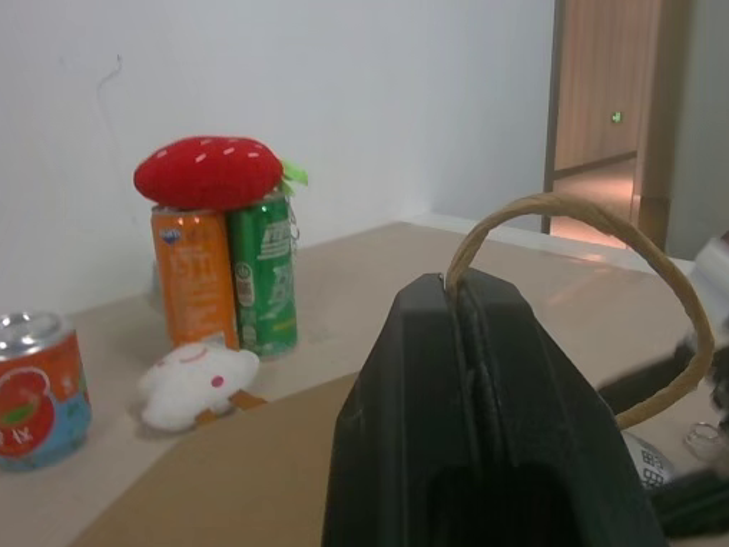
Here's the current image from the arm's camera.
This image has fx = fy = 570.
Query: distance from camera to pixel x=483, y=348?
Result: 7 cm
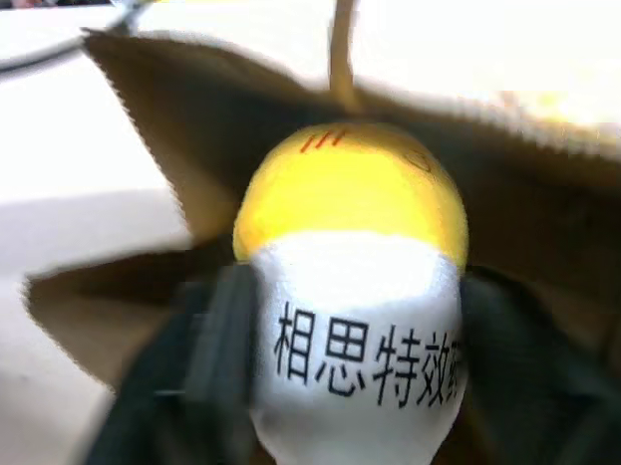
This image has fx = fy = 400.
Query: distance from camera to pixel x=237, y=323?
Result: 7 cm
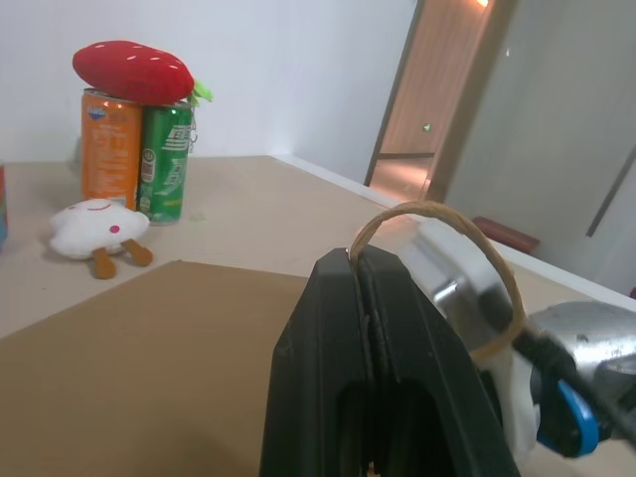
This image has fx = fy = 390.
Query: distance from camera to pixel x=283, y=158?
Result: 94 cm
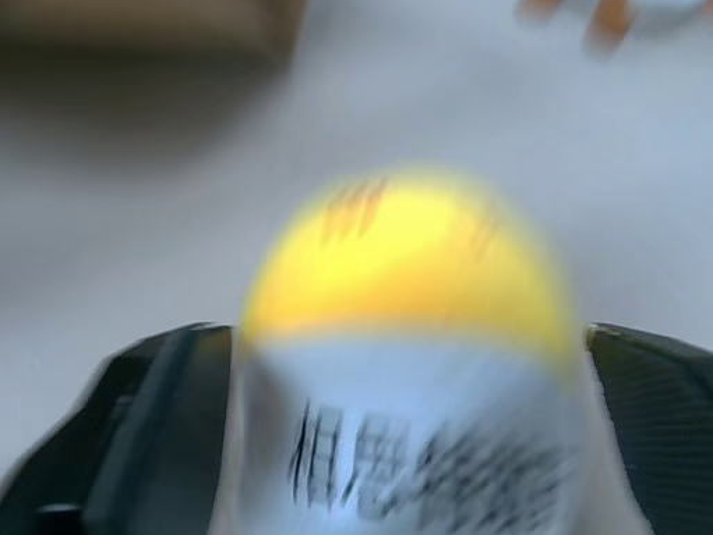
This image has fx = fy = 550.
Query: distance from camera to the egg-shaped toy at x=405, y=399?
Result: 8 cm
